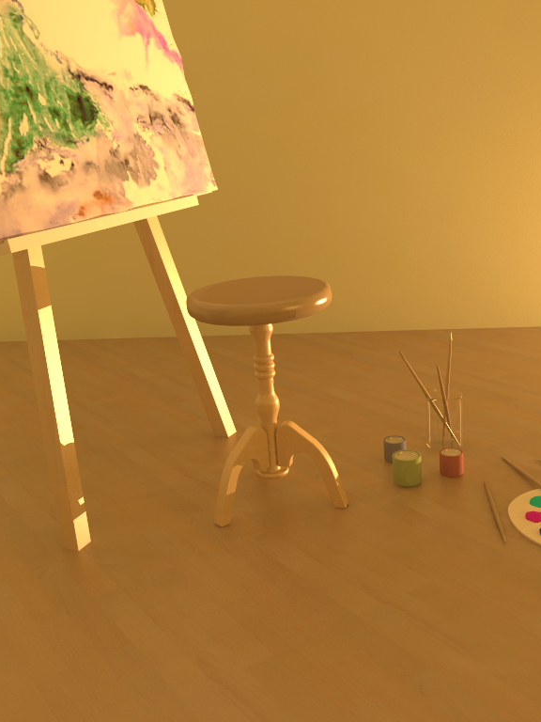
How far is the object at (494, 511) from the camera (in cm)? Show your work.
Endpoints: (484, 482), (505, 541)
Actual size ≈ 14.8 cm
Size in the image = √((505 - 484)² + (541 - 482)²) = 63 px
Focal length ≈ 830 px
Depth = focal length × actual size / size in the image = 830 × 14.8 / 63 = 195.0 cm
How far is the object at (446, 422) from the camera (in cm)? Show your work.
Endpoints: (460, 392), (460, 448)
Actual size ≈ 15.7 cm
Size in the image = 448 - 392 = 56 px
Depth = focal length × actual size / size in the image = 830 × 15.7 / 56 = 232.7 cm
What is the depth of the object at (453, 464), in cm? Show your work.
Endpoints: (452, 447), (452, 477)
Actual size ≈ 7.8 cm
Size in the image = 477 - 447 = 30 px
Depth = focal length × actual size / size in the image = 830 × 7.8 / 30 = 215.8 cm
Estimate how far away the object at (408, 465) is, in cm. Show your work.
Endpoints: (407, 449), (406, 486)
Actual size ≈ 9.7 cm
Size in the image = √((407 - 406)² + (486 - 449)²) = 37 px
Depth = focal length × actual size / size in the image = 830 × 9.7 / 37 = 217.6 cm
